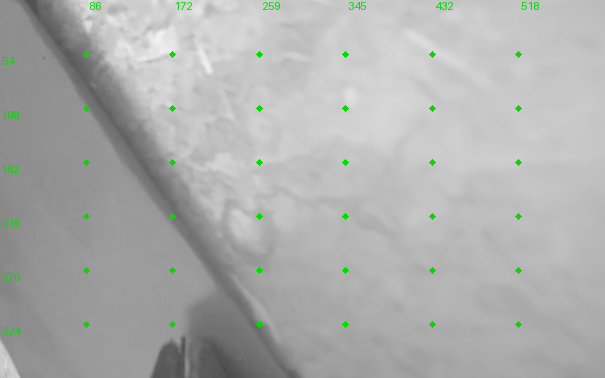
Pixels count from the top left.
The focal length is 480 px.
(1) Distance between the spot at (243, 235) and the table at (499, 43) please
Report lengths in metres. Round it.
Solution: 0.05 m
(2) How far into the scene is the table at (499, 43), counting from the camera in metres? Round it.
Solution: 0.05 m
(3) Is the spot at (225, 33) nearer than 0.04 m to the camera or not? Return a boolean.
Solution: false
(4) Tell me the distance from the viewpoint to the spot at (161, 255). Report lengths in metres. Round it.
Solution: 0.10 m
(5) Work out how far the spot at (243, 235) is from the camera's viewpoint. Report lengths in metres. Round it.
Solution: 0.09 m
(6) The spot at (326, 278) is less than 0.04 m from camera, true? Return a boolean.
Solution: false
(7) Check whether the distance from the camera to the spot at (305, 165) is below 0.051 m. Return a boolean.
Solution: false
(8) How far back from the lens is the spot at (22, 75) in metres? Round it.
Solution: 0.11 m
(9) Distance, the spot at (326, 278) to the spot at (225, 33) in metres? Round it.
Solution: 0.04 m
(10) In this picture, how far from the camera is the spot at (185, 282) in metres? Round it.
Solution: 0.10 m
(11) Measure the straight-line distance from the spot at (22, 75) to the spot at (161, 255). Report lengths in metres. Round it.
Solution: 0.06 m
